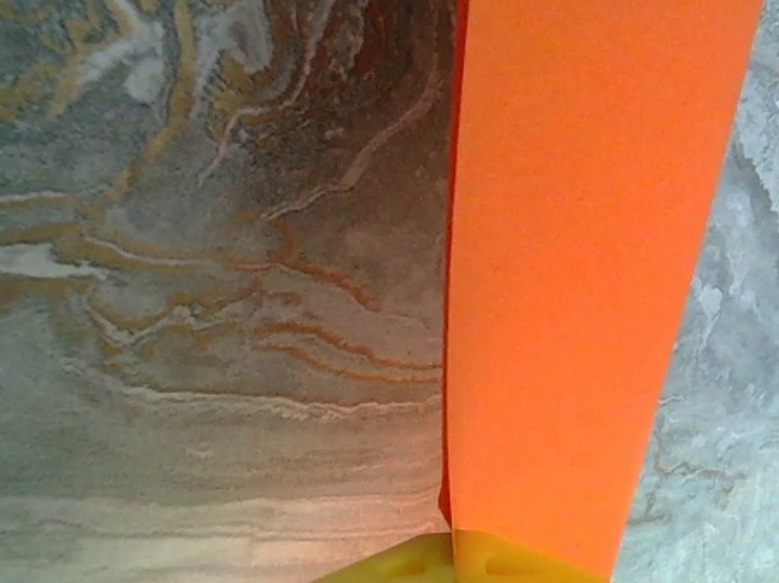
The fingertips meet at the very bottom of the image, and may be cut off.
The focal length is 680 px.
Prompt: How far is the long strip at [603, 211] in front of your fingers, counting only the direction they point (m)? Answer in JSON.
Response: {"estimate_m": 0.040}

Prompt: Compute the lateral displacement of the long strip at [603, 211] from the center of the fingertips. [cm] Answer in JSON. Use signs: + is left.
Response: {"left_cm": -2.5}

